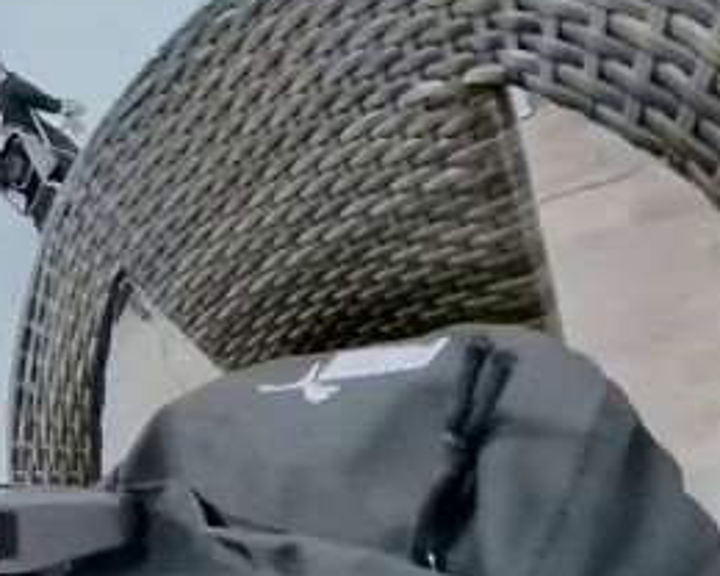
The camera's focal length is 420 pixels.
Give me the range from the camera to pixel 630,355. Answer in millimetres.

The depth is 634mm.

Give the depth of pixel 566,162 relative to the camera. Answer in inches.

Around 44.2in.

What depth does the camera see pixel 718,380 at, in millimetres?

499mm from the camera.

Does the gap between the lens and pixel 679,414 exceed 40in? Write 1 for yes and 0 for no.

0

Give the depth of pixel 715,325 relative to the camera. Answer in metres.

It's about 0.563m away.

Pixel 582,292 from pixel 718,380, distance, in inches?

Somewhere around 13.5in.

